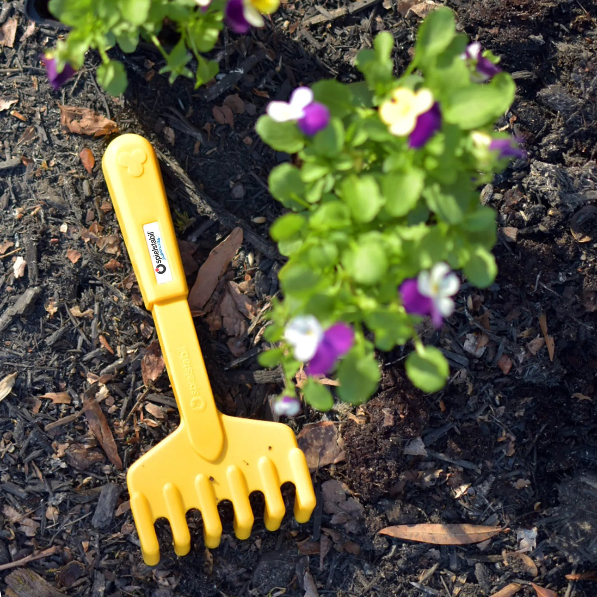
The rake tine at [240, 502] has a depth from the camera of 508 millimeters.
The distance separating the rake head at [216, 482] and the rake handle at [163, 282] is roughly 114 millimeters.
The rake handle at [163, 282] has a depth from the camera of 508 millimeters.
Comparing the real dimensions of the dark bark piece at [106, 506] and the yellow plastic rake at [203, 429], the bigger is the yellow plastic rake.
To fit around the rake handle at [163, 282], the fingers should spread 24 millimeters.
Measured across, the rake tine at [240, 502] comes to 9 millimeters.
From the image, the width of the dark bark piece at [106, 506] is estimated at 11 millimeters.
